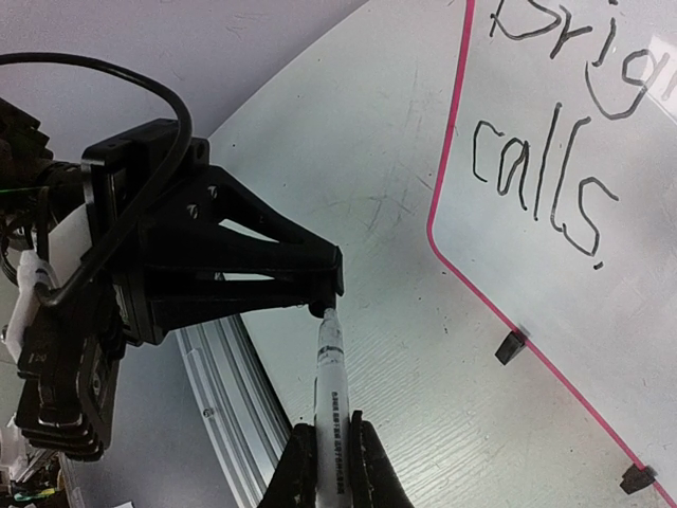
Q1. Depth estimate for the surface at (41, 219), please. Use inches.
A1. 4.1

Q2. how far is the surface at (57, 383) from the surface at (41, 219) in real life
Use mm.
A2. 70

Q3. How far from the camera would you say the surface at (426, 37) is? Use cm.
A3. 44.4

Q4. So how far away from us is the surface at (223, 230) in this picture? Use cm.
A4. 13.9

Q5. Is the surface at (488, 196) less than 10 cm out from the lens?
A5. no

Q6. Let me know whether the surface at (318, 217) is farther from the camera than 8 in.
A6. yes

